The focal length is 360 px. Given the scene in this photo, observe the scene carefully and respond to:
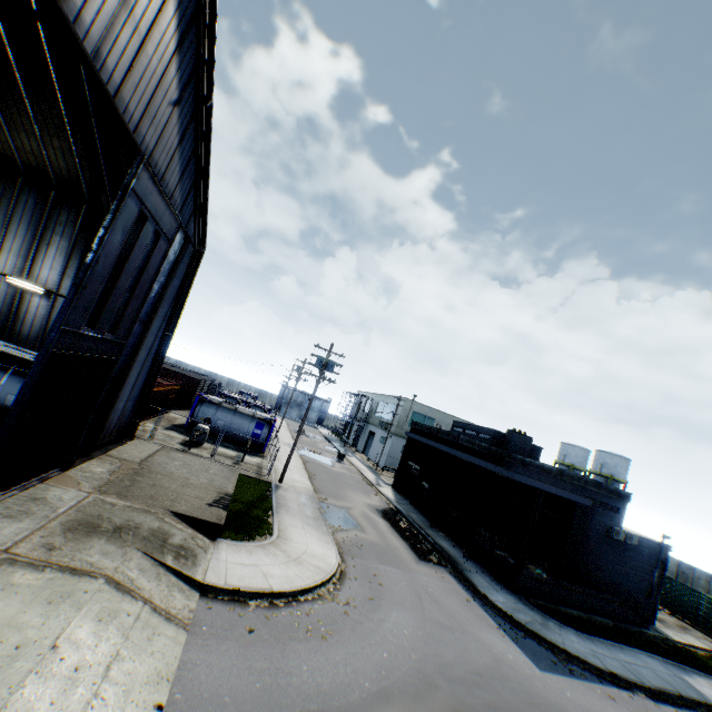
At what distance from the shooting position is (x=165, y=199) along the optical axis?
12.7 meters

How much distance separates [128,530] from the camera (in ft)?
35.1

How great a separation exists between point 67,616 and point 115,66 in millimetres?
11873

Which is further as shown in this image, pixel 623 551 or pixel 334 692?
pixel 623 551

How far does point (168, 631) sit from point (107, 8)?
13.7 m

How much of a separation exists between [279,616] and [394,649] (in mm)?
3662

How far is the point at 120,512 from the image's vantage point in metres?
11.6

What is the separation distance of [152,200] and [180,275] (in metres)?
6.33

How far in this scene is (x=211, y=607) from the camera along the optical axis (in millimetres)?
9742

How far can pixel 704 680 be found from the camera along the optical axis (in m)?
16.5

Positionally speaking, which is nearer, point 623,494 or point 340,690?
point 340,690

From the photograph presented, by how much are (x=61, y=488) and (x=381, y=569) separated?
12.9 m

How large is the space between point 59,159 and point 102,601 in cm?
1826

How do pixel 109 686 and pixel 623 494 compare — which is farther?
pixel 623 494

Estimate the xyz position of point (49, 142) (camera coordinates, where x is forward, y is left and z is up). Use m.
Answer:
(15.51, 13.35, 9.28)

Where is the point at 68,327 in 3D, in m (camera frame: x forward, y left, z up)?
(9.98, 8.06, 0.80)

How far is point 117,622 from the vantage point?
24.7 feet

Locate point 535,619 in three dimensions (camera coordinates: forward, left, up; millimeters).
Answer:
(16438, -8296, -12148)

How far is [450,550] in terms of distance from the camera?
73.2 ft

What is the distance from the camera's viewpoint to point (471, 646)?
492 inches

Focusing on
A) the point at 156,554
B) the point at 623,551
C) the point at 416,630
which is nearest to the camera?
the point at 156,554

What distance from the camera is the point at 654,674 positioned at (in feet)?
49.7

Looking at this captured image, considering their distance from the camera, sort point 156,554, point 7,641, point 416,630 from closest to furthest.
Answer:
point 7,641 < point 156,554 < point 416,630
